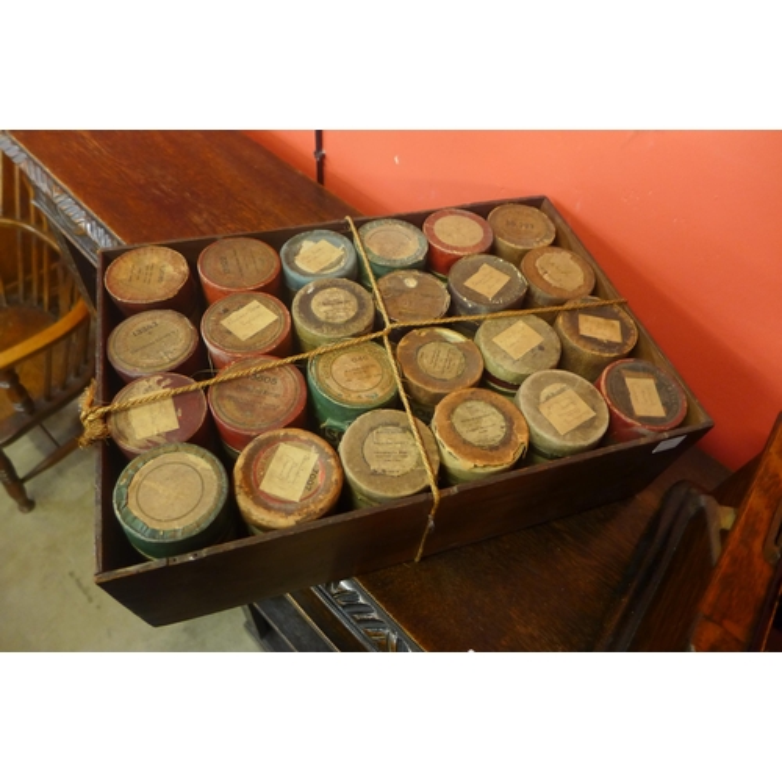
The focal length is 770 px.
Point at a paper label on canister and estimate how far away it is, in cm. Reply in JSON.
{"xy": [249, 319], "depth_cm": 56.9}
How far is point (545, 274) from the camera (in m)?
0.620
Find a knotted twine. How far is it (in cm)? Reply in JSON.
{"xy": [102, 432], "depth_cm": 50.4}
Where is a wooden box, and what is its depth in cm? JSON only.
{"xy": [368, 526], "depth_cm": 48.7}
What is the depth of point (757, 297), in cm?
58.0
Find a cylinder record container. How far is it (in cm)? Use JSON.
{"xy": [174, 501], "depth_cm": 48.2}
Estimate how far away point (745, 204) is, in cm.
55.6
